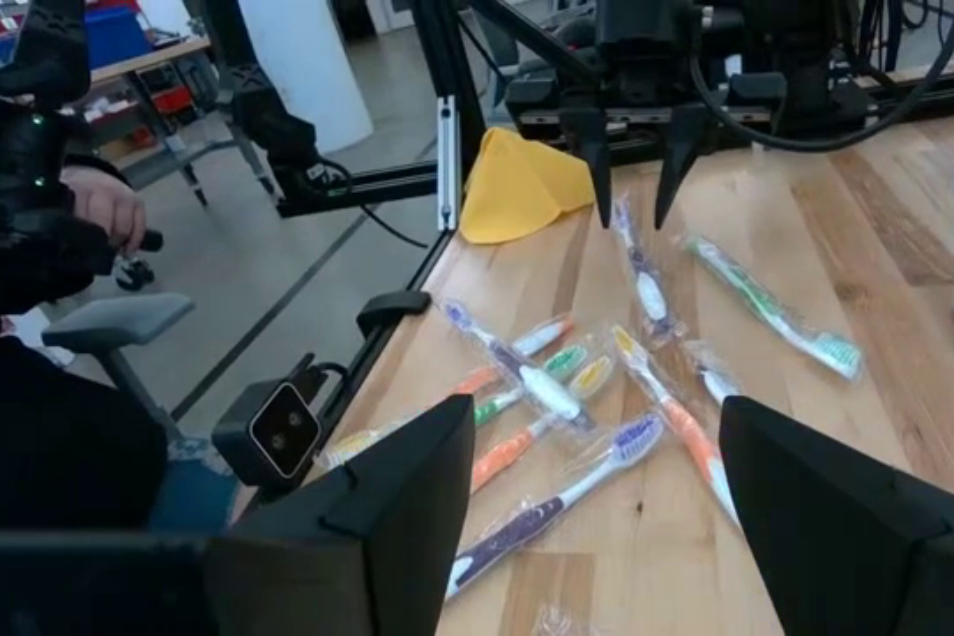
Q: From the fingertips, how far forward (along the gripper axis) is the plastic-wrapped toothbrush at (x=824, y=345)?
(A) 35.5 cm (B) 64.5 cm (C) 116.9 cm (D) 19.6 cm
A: D
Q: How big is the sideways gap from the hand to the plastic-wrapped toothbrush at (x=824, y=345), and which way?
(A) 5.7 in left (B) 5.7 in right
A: B
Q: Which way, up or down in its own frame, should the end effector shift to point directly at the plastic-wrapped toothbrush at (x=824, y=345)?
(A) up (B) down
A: B
